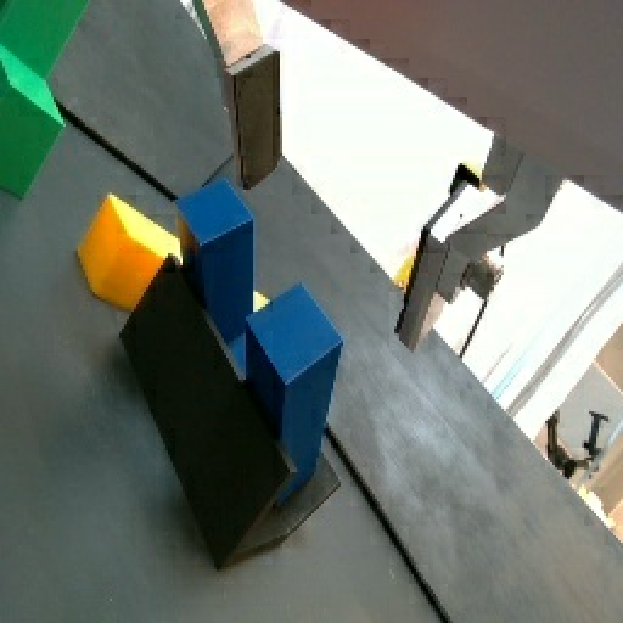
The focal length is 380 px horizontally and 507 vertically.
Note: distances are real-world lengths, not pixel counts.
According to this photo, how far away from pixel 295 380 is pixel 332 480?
10.3cm

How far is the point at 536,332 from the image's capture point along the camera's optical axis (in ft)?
1.703

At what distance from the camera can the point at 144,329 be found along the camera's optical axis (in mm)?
214

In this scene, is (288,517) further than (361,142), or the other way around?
(361,142)

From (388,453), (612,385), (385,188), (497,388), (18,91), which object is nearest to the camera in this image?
(18,91)

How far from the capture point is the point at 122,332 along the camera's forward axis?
0.729 feet

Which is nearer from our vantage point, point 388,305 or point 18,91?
point 18,91

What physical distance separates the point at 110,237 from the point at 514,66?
0.745 feet

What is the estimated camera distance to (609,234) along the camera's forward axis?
51.1 cm

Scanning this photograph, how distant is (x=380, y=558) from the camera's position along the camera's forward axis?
314 mm

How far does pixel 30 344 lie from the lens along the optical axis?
16.6cm

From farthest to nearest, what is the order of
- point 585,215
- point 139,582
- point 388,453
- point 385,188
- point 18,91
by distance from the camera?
point 385,188 > point 585,215 > point 388,453 > point 18,91 > point 139,582

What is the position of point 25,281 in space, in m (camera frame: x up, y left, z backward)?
(0.013, 0.140, -0.189)

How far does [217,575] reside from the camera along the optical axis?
166mm

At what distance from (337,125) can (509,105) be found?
0.668 metres

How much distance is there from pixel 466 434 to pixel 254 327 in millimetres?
346

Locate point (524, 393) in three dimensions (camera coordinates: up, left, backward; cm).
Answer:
(-7.6, -28.3, -48.6)

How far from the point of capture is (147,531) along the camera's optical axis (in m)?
0.151

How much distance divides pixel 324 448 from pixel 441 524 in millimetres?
124

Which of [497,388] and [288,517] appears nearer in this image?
[288,517]

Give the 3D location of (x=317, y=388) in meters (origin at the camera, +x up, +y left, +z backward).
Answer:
(-0.024, -0.006, -0.168)

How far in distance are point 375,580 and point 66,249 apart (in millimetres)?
274

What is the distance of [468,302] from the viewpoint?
1.870ft
